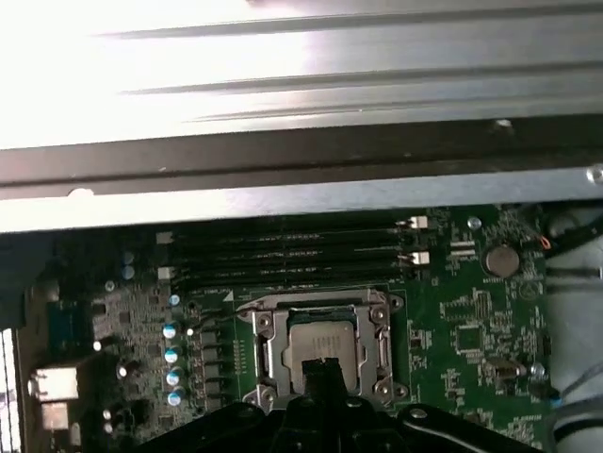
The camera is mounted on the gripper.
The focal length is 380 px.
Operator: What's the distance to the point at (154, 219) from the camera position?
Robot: ~8.2cm
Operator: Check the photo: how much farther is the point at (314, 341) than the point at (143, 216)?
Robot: ~14.2cm
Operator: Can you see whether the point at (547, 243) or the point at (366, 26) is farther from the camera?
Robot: the point at (366, 26)
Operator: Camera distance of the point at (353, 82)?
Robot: ~25.3cm
